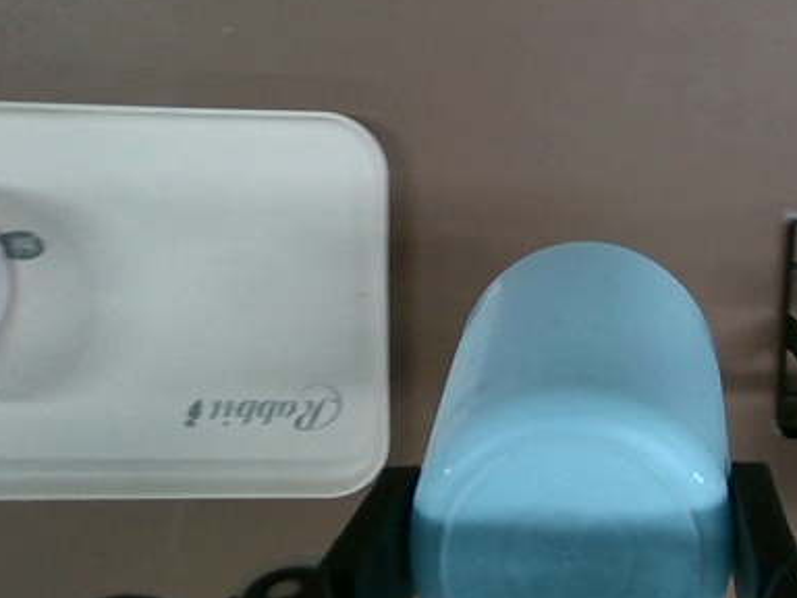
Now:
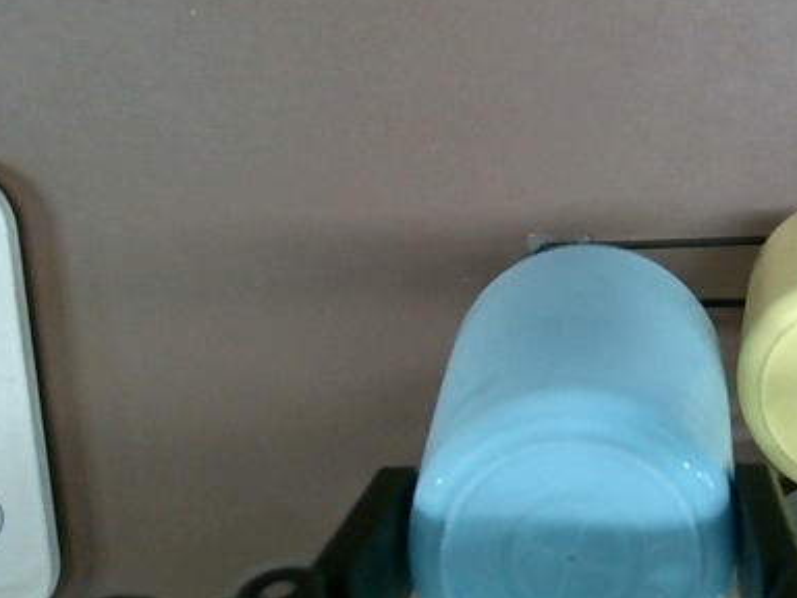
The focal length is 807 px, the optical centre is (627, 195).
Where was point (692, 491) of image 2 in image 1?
moved
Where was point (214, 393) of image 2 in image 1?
hidden
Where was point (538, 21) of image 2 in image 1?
out of view
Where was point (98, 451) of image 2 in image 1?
[424, 356]
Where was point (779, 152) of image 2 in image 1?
out of view
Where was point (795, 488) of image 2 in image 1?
out of view
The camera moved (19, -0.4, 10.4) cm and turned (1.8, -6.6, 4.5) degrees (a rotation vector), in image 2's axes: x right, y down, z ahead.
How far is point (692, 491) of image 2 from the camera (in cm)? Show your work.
Match in image 1: it moved, so can't triangulate
Depth by eye ~ 13.4 cm
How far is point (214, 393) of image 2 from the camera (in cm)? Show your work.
Match in image 1: hidden, so can't triangulate
Depth by eye ~ 36.6 cm
